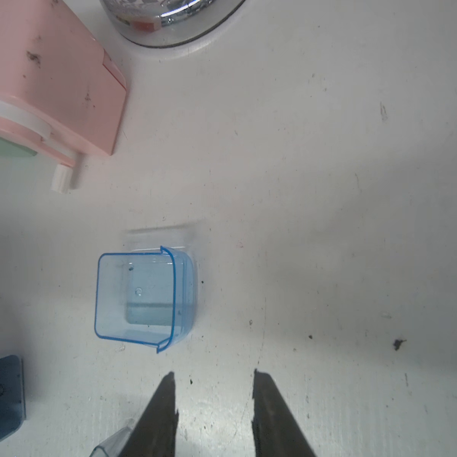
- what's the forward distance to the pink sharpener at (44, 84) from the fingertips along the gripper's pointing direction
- about 10.2 centimeters
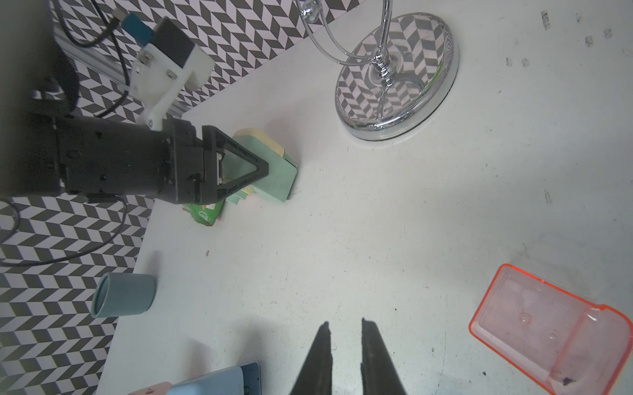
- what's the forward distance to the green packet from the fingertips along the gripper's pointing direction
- about 26.1 centimeters
